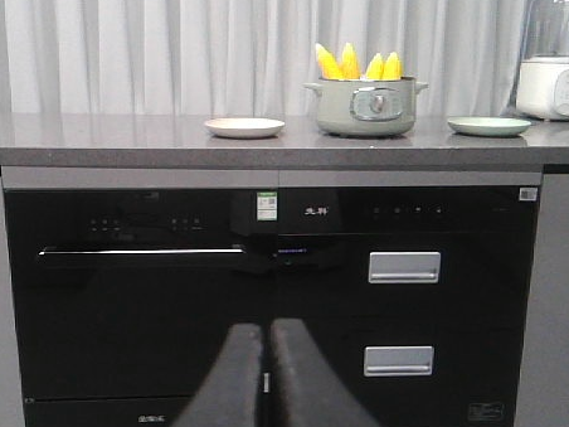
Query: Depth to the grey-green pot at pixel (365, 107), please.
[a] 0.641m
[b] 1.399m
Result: [b]
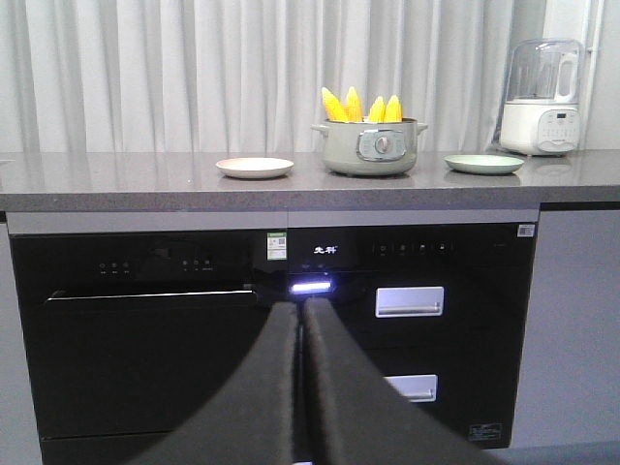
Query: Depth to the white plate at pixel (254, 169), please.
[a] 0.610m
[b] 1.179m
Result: [b]
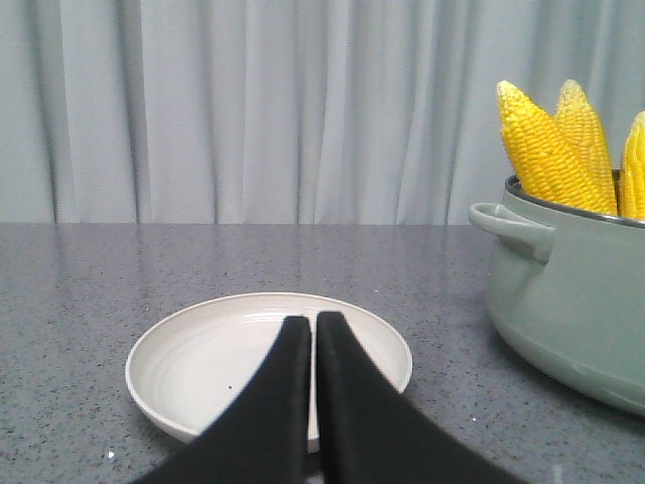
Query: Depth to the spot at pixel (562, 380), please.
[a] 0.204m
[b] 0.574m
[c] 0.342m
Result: [c]
